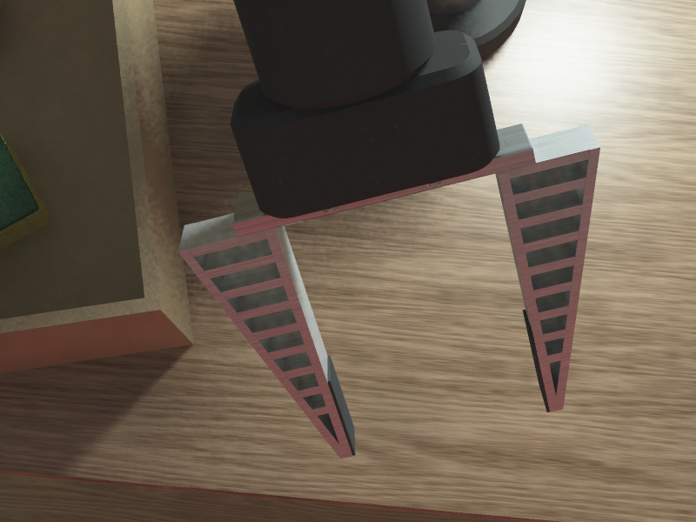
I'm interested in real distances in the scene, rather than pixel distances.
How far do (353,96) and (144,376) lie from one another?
0.417 m

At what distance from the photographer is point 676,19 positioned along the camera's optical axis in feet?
2.446

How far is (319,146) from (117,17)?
0.330 metres

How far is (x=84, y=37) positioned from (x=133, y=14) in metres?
0.112

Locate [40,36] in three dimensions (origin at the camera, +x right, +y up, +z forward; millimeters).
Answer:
(-211, 154, 744)

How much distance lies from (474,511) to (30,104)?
1.301ft

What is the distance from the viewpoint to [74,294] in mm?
702

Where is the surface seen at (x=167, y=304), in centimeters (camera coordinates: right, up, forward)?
(-10.1, -2.4, 60.9)

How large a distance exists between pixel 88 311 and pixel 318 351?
0.231m

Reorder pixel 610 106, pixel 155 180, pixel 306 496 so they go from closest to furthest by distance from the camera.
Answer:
pixel 155 180 → pixel 306 496 → pixel 610 106

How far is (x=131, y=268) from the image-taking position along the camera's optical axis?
2.315 ft

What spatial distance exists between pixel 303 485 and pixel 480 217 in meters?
0.207

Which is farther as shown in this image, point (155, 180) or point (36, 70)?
point (36, 70)

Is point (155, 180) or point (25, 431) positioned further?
point (25, 431)

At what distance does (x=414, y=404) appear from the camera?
0.687 m

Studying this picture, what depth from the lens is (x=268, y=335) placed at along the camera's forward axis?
379 mm

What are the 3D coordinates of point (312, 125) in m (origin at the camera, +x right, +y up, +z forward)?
(-0.011, 0.041, 0.328)

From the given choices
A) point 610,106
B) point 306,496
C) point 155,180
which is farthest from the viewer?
point 610,106

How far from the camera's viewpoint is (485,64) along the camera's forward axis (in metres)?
0.739

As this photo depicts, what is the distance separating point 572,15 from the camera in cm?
74.7

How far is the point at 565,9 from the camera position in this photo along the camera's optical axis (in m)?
0.748

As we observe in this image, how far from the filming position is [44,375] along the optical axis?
693 millimetres

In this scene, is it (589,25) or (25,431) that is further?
(589,25)
